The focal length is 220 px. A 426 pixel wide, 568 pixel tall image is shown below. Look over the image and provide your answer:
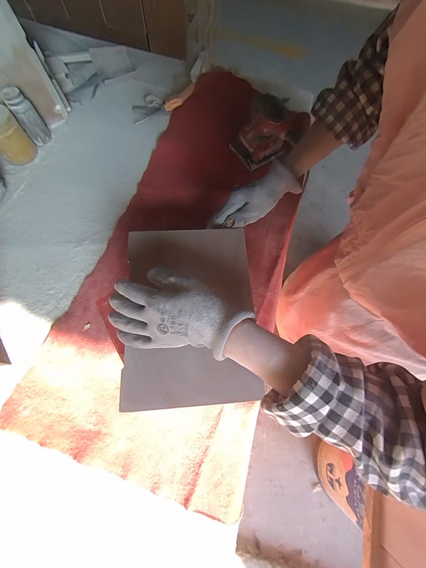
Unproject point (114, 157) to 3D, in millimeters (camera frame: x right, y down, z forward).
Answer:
(-263, -339, 586)

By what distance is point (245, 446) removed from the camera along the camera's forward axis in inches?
15.54

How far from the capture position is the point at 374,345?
46.8cm

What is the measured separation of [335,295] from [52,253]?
2.123ft

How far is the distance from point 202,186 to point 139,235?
27.0 centimetres

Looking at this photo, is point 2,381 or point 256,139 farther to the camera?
point 256,139

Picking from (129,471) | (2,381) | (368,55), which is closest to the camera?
(368,55)

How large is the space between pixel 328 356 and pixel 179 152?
2.072ft

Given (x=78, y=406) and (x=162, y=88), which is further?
(x=162, y=88)

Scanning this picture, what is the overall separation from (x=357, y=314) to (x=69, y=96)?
975 millimetres

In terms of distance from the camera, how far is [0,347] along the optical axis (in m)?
0.419

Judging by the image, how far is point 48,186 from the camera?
540 millimetres

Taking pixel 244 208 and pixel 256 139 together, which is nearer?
pixel 244 208

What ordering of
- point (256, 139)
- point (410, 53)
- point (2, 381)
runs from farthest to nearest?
point (256, 139)
point (2, 381)
point (410, 53)

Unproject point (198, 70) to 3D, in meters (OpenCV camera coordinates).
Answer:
(-0.042, -0.601, 0.618)

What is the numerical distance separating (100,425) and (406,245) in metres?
0.494

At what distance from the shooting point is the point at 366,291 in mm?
265

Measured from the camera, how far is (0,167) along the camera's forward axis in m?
0.545

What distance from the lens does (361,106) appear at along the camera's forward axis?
11.84 inches

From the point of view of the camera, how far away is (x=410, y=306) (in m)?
0.214

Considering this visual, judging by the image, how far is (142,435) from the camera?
0.389 metres

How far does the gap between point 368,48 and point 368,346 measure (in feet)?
1.623

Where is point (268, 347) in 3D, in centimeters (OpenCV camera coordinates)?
(5.7, 6.5, 23.0)
